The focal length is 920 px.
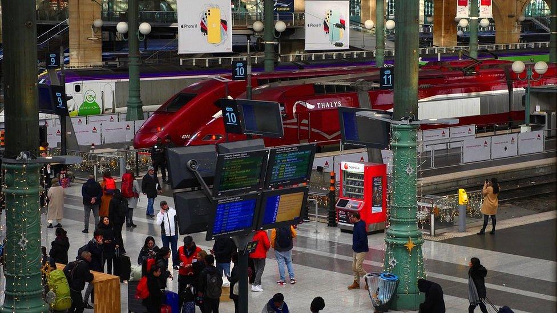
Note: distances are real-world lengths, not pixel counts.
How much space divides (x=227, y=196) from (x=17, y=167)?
2.46m

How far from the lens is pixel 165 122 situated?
32.9 metres

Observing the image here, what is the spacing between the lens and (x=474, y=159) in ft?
101

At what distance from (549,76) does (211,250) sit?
31.3m

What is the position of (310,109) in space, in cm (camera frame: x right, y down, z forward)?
(112, -168, 3244)

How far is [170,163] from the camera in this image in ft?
34.4

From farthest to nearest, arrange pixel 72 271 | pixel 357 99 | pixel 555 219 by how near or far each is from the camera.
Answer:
pixel 357 99 > pixel 72 271 > pixel 555 219

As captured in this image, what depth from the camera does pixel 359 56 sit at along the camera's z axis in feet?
197

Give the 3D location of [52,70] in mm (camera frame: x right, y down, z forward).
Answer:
(-7243, -2759, 29328)

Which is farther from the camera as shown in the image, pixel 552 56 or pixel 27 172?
pixel 27 172

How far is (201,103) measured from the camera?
109ft

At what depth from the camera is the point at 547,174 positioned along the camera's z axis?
3120 cm

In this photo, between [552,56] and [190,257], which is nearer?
[552,56]

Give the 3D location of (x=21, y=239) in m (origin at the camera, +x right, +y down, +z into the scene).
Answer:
(-2.73, 0.89, 9.73)

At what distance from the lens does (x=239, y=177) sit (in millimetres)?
11000

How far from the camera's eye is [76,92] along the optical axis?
129 feet

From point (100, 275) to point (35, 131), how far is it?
5.15 metres

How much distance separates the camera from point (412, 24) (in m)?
14.4

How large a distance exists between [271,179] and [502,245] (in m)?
9.93

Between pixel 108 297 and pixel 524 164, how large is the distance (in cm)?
2002

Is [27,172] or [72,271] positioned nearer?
[27,172]

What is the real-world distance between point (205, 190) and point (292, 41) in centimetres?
6003

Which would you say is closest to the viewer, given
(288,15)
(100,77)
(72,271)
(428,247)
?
(72,271)
